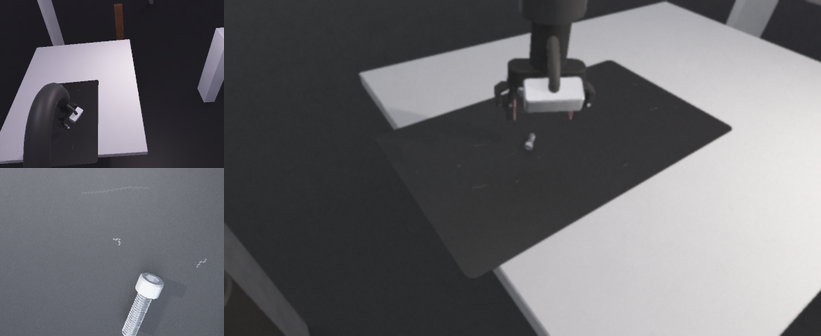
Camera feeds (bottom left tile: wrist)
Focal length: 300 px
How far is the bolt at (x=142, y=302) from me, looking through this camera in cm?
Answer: Around 14.7 centimeters.
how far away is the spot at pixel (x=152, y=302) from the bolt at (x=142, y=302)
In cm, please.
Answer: Around 1.3 centimeters.
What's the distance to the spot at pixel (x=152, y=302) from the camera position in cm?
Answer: Around 15.8 centimeters.
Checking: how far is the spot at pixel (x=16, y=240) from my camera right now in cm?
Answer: Around 14.7 centimeters.
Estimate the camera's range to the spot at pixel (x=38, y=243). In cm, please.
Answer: Around 14.8 centimeters.
